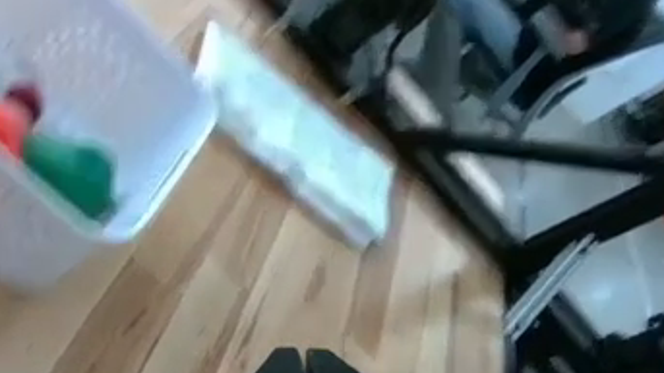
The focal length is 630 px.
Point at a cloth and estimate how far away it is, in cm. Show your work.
Pixel: (335, 172)
Edge pixels: (199, 59), (387, 218)
Span in the image = √((387 − 199)² + (218 − 59)²) = 246 px
Physical span ≈ 23.1 cm
Distance = focal length × physical span ÷ span in the image = 630 × 23.1 ÷ 246 = 59.2 cm
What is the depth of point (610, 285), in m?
3.935
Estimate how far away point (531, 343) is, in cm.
83.7
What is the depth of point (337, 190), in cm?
57.2
